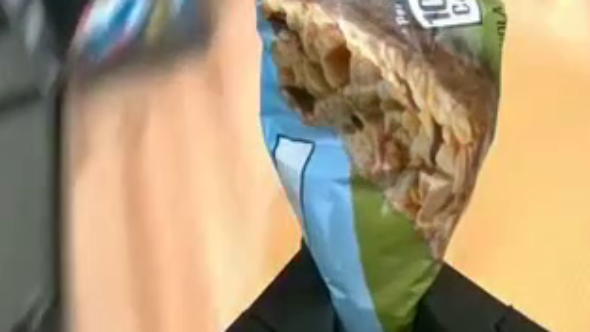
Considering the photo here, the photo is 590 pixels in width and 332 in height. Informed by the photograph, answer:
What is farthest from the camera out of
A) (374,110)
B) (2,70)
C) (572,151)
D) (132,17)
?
(2,70)

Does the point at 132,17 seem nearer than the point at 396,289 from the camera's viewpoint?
No

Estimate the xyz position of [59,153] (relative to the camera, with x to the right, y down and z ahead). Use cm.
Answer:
(-25.4, -1.3, 67.1)

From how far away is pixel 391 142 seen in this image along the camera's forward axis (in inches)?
2.92

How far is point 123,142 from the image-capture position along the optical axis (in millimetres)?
653

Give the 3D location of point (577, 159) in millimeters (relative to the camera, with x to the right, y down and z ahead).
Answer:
(238, -6, 508)

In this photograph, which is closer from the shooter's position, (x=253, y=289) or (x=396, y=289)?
(x=396, y=289)

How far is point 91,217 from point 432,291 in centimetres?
58.8

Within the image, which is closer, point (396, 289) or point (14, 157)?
point (396, 289)

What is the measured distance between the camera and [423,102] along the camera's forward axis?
7.4 centimetres

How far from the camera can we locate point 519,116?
21.22 inches

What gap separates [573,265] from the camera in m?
0.474

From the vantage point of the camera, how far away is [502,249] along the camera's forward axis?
49.5 centimetres

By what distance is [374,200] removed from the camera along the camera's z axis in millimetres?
76

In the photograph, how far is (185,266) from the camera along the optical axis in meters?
0.571

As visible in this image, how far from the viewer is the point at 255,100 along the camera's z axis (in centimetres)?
62.8

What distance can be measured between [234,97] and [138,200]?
14.2 centimetres

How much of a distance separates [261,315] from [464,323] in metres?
0.024

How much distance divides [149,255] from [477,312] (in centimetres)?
54.1

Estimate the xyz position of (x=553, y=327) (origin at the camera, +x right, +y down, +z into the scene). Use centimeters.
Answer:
(19.6, 12.2, 46.0)

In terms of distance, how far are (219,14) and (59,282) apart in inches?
12.97

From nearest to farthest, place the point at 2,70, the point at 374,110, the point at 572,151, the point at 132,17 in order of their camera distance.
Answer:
the point at 374,110 → the point at 572,151 → the point at 132,17 → the point at 2,70

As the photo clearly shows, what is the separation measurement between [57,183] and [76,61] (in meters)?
0.132
